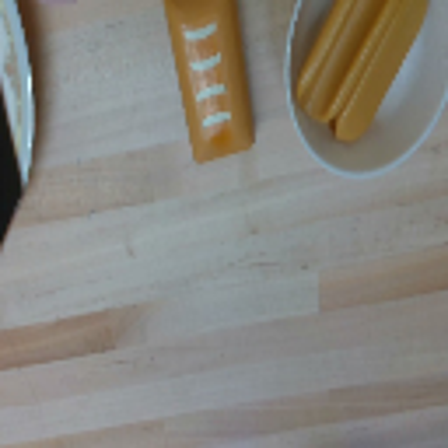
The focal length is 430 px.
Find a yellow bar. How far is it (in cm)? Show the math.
Pixel: (211, 75)
Edges: (180, 81), (246, 70)
Span in the image = √((246 - 180)² + (81 - 70)²) = 67 px
True span ≈ 4.6 cm
Distance = focal length × true span / span in the image = 430 × 4.6 / 67 = 29.5 cm
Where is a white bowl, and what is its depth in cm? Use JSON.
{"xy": [407, 110], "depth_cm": 31.4}
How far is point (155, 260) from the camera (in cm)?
35.9
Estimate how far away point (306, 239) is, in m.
0.35
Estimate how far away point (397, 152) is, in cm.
30.7
